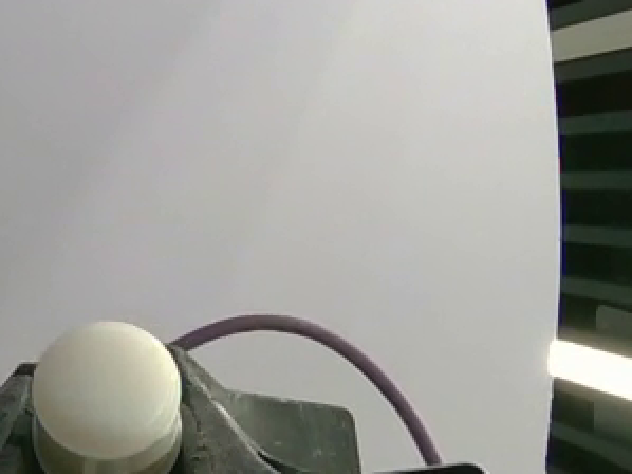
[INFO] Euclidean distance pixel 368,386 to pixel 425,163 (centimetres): 21.1
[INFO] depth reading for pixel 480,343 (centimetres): 91.3
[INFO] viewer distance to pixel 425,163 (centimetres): 88.4
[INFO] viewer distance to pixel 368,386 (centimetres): 87.2
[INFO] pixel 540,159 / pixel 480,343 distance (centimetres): 18.1
